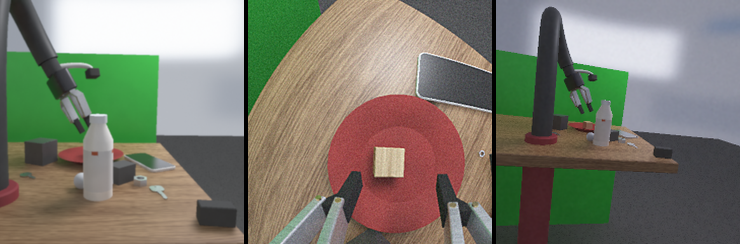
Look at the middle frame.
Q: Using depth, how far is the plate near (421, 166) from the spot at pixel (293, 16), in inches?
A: 16.7in.
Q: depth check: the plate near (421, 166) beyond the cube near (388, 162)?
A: Yes.
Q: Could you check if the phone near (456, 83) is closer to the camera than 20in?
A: Yes.
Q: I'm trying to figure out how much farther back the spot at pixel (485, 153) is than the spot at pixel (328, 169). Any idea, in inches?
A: 1.2in.
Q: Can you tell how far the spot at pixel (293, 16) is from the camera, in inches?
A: 13.6in.
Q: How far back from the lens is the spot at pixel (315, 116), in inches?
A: 8.6in.
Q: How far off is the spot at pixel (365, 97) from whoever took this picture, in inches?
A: 8.8in.
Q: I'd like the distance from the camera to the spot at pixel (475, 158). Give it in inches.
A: 8.7in.
